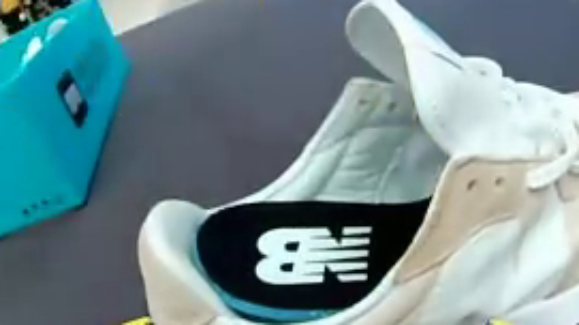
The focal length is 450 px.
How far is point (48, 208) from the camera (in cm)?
38.1
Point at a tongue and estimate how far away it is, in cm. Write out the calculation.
Position in the image: (458, 107)
Edges: (365, 1), (482, 137)
Span in the image = √((482 - 365)² + (137 - 1)²) = 179 px
Physical span ≈ 6.0 cm
Depth = focal length · physical span / span in the image = 450 · 6.0 / 179 = 15.1 cm
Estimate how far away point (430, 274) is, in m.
0.138
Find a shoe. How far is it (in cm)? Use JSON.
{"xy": [458, 197], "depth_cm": 13.6}
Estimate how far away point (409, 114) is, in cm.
18.6
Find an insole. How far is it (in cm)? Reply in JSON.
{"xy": [280, 261], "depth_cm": 16.0}
